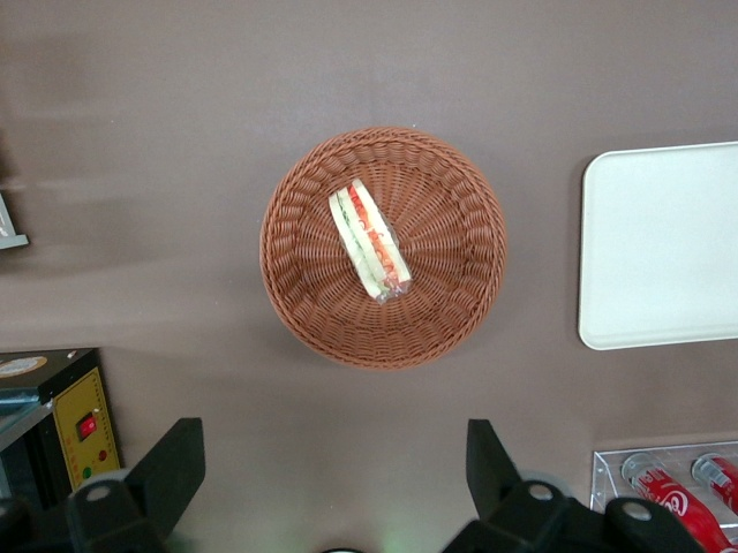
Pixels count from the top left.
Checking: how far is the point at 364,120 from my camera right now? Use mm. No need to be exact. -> 546
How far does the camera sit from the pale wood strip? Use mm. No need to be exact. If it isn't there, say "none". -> none
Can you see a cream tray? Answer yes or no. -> yes
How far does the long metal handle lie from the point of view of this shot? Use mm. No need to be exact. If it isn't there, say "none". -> none
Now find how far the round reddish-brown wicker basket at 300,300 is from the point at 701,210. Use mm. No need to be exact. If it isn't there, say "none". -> 533
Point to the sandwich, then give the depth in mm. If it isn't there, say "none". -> 370,242, 483 mm
